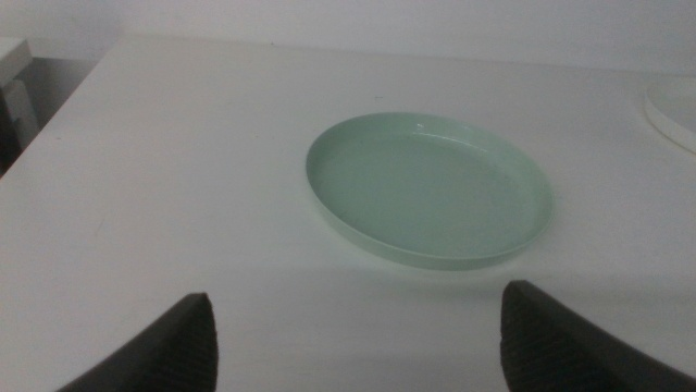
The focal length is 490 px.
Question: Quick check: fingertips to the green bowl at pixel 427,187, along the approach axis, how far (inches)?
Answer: Around 10.1 inches to go.

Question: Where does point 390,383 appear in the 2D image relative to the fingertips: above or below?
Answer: Point 390,383 appears below the fingertips in the 2D image.

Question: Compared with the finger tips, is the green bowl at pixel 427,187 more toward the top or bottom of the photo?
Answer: The green bowl at pixel 427,187 is closer to the top edge than the finger tips.

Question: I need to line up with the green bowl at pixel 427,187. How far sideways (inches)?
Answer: 2.3 inches right, roughly.

